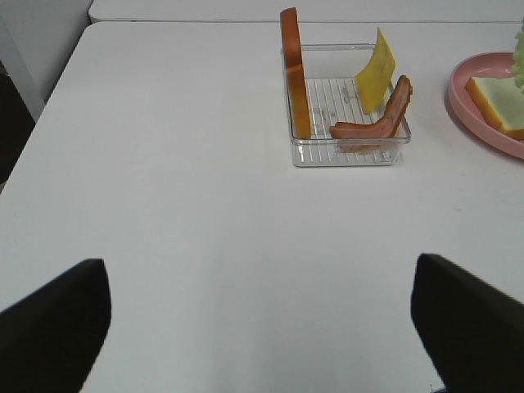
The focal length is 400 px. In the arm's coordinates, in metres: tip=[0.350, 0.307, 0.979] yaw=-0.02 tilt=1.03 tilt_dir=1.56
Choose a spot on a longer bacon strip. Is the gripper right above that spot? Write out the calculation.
Longer bacon strip: at (385, 128)
Where the gripper would land: below the picture
Offset right in the picture ~ 0.155 m
Offset up in the picture ~ 0.302 m
Picture right, in the arm's axes = (cos(yaw), sin(yaw)) = (cos(-0.02), sin(-0.02)) = (1.000, -0.020)
Picture up, in the arm's axes = (-sin(yaw), cos(yaw)) = (0.020, 1.000)
Move = offset right * picture right + offset up * picture up = 0.155 * (1.000, -0.020) + 0.302 * (0.020, 1.000) = (0.161, 0.299) m
Target = tip + move = (0.350, 0.307) + (0.161, 0.299) = (0.511, 0.606) m
Distance to move = sqrt(0.161**2 + 0.299**2) = 0.340 m
Lined up (within 0.02 m)? 0.340 >= 0.02, so no
